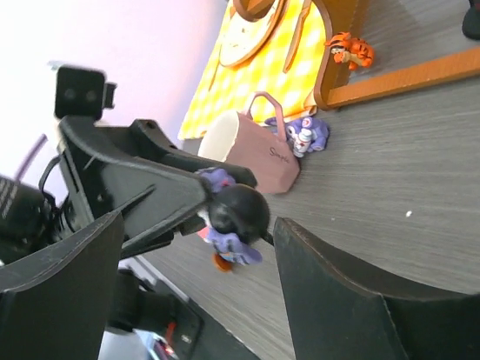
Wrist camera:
### What does the orange tiger toy seen at (350,49) measure lengthwise (centimeters)? Roughly is fine.
5 centimetres

